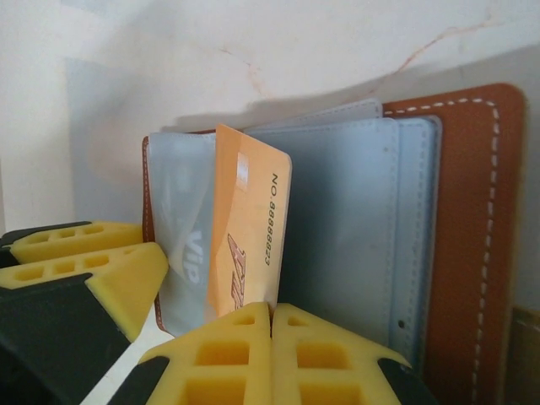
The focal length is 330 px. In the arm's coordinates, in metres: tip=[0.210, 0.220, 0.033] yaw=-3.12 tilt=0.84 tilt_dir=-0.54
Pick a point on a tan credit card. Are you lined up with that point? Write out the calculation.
Tan credit card: pixel (251, 169)
Where the gripper would land if it went straight down: (299, 309)
Error right in the image ~ -0.006 m
Error up in the image ~ 0.043 m
Image right, in the arm's axes = (cos(yaw), sin(yaw)) = (cos(-3.12), sin(-3.12)) = (-1.000, -0.022)
Image up, in the arm's axes = (-sin(yaw), cos(yaw)) = (0.022, -1.000)
Move = error right * image right + error up * image up = -0.006 * (-1.000, -0.022) + 0.043 * (0.022, -1.000) = (0.007, -0.043) m
Target = tip + move = (0.210, 0.220) + (0.007, -0.043) = (0.217, 0.177) m
Distance to move = sqrt(0.007**2 + (-0.043)**2) = 0.044 m
Lined up (within 0.02 m)? 0.044 >= 0.02, so no
